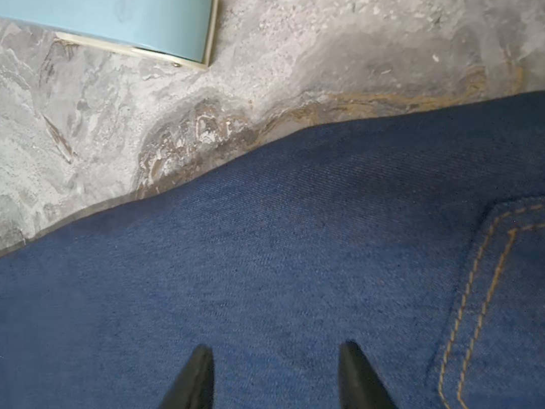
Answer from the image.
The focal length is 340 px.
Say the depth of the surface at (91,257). 24.7 centimetres
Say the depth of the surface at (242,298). 18.1 centimetres
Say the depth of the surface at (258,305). 17.5 centimetres
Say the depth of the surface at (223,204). 17.5 centimetres
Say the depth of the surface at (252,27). 17.9 centimetres
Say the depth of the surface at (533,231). 11.4 centimetres
